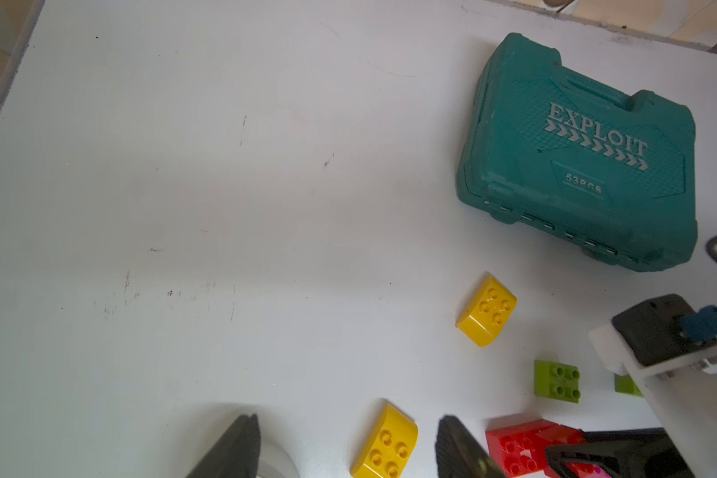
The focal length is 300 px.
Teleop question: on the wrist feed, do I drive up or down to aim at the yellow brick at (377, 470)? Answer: It's down.
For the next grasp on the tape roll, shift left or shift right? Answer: Should be left.
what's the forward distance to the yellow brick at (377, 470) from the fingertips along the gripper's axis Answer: Around 8.3 cm forward.
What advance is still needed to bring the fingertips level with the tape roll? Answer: The tape roll is 6.5 cm ahead.
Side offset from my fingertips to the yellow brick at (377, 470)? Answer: I'd say 2.3 cm right.
